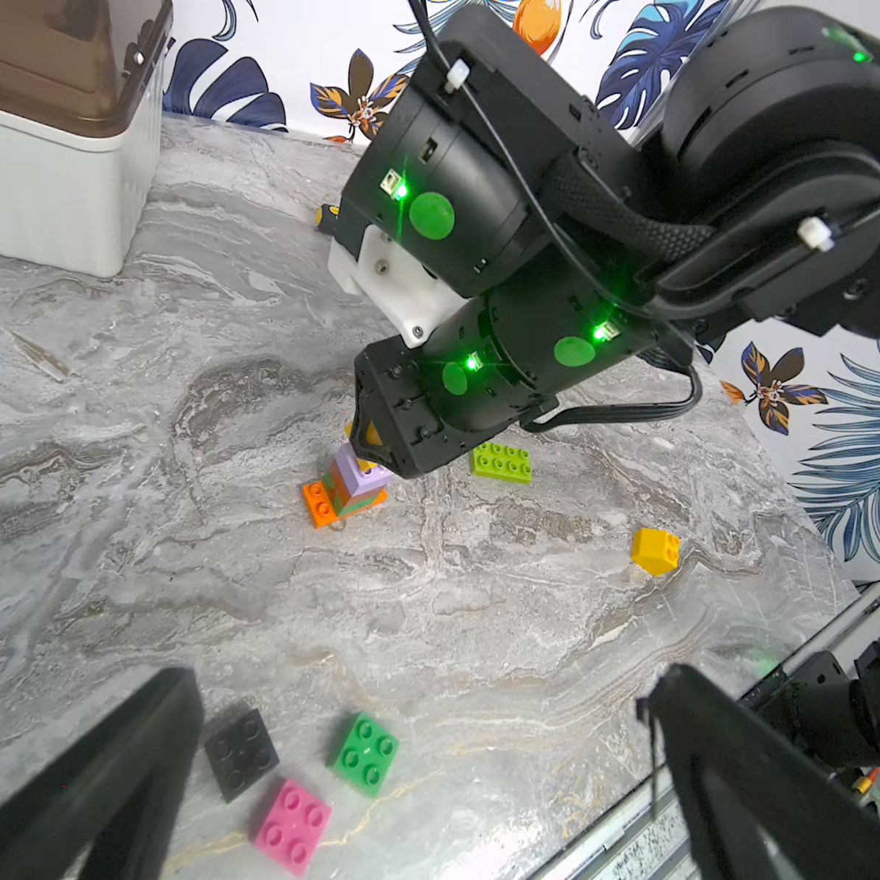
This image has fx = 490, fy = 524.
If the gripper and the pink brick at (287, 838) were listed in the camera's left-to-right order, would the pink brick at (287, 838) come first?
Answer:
yes
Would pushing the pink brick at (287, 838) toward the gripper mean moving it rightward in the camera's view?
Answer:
yes
